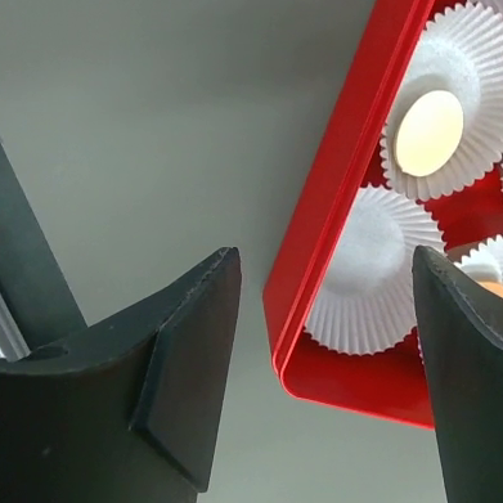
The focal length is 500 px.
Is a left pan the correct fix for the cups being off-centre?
no
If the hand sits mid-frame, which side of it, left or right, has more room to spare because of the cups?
left
